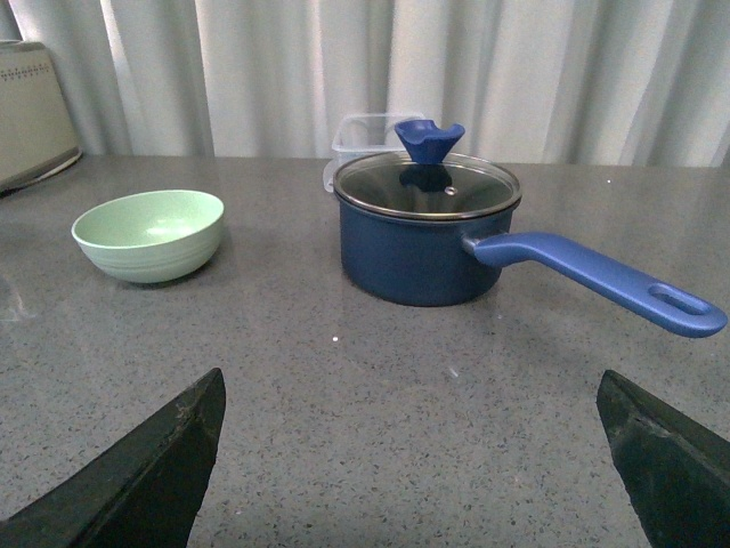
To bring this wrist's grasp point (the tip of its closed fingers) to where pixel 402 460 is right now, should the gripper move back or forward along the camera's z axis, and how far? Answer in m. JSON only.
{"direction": "forward", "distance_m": 0.161}

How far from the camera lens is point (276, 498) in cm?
24.2

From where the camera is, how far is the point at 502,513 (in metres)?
0.234

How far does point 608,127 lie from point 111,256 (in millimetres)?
749

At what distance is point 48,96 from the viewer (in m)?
0.703

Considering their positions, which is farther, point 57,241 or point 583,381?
point 57,241

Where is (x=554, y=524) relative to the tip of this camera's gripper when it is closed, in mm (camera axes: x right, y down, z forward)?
(88, 102, 128)

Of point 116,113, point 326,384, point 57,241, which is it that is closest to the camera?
point 326,384

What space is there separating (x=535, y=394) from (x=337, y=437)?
5.39 inches

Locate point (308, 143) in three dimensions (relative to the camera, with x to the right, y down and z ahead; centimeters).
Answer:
(-9.9, -23.7, 79.0)

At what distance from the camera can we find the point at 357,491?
24.5 cm

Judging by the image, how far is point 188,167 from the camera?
0.739 m

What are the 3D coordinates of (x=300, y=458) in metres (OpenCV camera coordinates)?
(-0.038, 0.104, 0.263)

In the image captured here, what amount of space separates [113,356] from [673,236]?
0.587 meters

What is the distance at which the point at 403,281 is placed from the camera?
1.256ft

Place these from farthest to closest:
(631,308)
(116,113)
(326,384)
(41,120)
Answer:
(116,113), (41,120), (326,384), (631,308)

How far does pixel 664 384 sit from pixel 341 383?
225 mm

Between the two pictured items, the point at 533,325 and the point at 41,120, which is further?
the point at 41,120

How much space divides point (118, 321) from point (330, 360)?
0.187 m

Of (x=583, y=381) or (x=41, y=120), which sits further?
(x=41, y=120)

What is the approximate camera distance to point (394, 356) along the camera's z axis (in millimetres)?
339

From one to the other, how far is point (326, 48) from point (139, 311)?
0.500 metres

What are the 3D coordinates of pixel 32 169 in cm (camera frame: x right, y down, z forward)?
(-49.3, -16.3, 66.6)

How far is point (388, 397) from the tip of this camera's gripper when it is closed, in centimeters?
21.1

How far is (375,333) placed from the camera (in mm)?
362

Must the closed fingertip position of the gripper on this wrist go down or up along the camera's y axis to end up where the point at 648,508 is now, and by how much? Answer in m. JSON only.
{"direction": "down", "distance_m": 0.021}

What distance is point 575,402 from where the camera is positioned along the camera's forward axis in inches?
11.82
